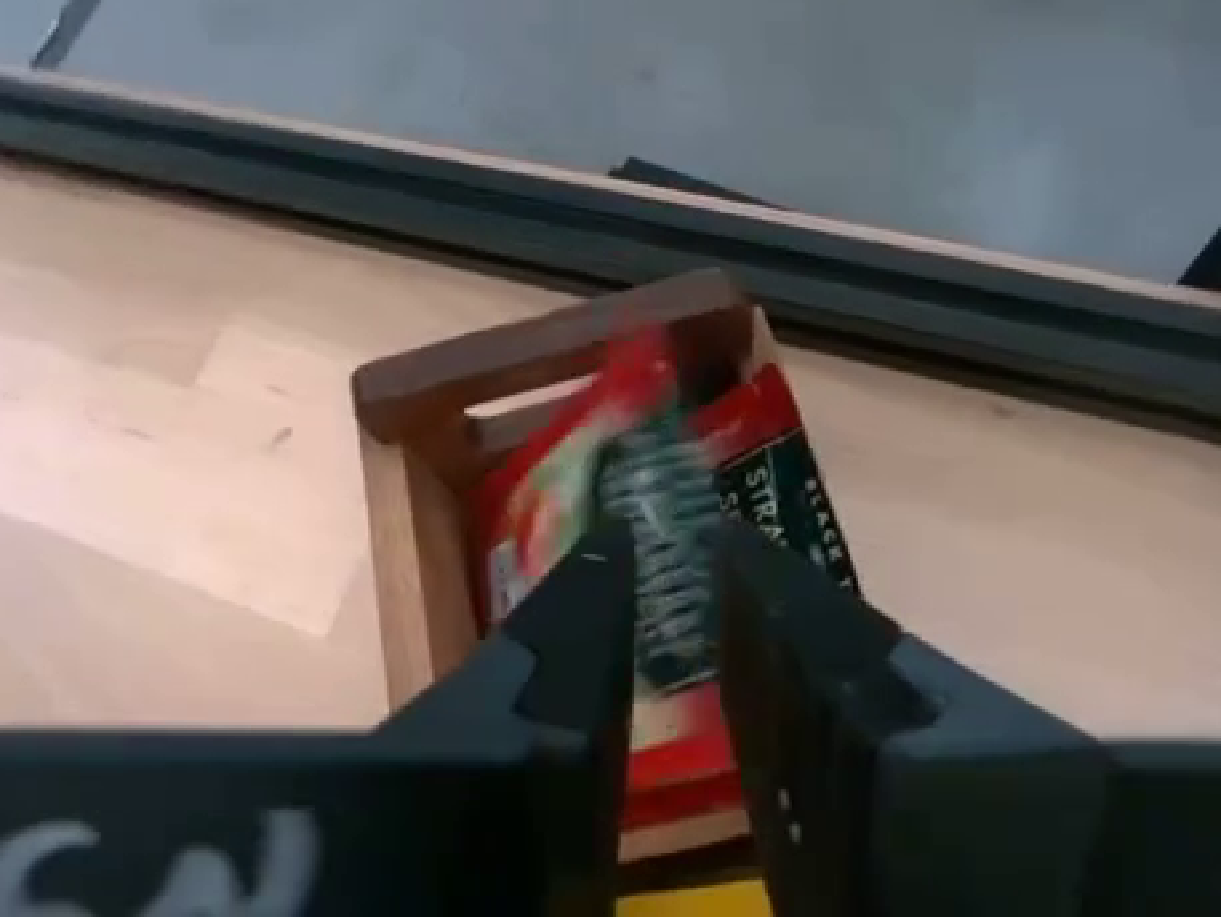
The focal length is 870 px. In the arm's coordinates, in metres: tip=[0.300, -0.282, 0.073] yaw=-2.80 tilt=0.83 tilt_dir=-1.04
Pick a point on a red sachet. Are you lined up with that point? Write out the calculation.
Red sachet: pixel (654, 491)
Going straight down, the gripper lands at: (692, 634)
Offset right in the image ~ -0.005 m
Offset up in the image ~ 0.024 m
Image right, in the arm's axes = (cos(yaw), sin(yaw)) = (cos(-2.80), sin(-2.80)) = (-0.942, -0.335)
Image up, in the arm's axes = (-sin(yaw), cos(yaw)) = (0.335, -0.942)
Move = offset right * image right + offset up * image up = -0.005 * (-0.942, -0.335) + 0.024 * (0.335, -0.942) = (0.013, -0.021) m
New position = tip + move = (0.300, -0.282) + (0.013, -0.021) = (0.313, -0.303) m
Distance to move = sqrt(0.013**2 + (-0.021)**2) = 0.025 m
Lined up (within 0.02 m)? 0.025 >= 0.02, so no
